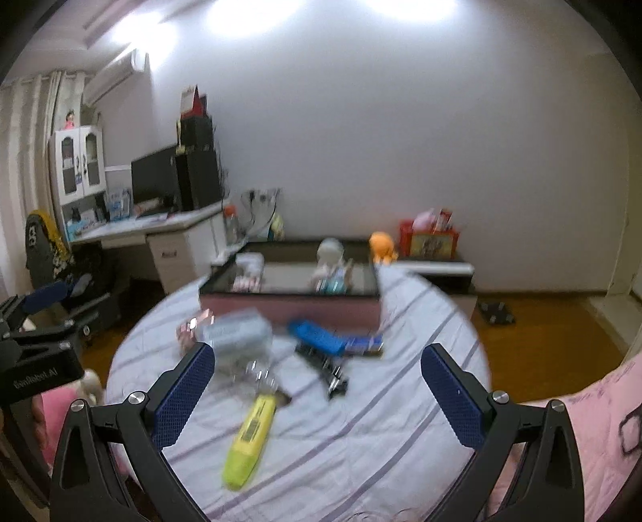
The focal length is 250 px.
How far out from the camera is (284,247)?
21.75 inches

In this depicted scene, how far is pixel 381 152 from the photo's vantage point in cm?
129.3

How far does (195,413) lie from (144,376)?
0.360ft

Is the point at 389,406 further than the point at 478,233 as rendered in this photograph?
No

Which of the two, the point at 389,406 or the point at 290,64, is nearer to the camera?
the point at 389,406

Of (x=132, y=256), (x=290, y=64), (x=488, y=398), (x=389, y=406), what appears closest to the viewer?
(x=488, y=398)

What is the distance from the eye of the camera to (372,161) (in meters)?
1.325

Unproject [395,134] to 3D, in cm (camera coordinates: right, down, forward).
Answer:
(46.6, -82.5, 123.1)

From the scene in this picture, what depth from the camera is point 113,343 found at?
4.276ft

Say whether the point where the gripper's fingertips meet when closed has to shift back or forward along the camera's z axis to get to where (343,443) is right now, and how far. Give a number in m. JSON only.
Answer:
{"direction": "forward", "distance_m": 0.059}

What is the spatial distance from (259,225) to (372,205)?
2.446ft

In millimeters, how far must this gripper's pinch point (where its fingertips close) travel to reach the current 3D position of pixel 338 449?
133

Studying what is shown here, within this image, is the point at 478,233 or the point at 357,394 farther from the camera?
the point at 478,233

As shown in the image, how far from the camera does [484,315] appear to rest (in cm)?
138.1

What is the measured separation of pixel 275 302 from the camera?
13.53 inches

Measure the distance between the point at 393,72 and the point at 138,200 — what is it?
1.960 m

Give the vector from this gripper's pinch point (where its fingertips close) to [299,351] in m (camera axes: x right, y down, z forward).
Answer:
(-0.021, 0.058, 0.170)

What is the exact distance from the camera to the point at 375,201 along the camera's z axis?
1.432 meters

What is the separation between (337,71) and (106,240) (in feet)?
5.959

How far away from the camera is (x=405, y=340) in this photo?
1.017 feet

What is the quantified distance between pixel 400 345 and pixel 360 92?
1.440 meters

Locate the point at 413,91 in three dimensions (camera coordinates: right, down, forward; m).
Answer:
(0.578, -1.088, 1.082)

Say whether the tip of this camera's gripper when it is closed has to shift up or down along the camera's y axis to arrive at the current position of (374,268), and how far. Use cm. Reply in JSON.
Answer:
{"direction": "up", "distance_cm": 4.9}

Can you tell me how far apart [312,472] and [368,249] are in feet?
1.444

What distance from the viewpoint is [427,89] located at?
105.7 centimetres

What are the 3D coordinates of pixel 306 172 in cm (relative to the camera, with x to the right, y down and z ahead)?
(-5.8, -62.7, 141.3)

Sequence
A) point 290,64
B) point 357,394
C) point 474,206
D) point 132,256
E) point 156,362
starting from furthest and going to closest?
point 132,256 > point 474,206 > point 290,64 > point 156,362 > point 357,394
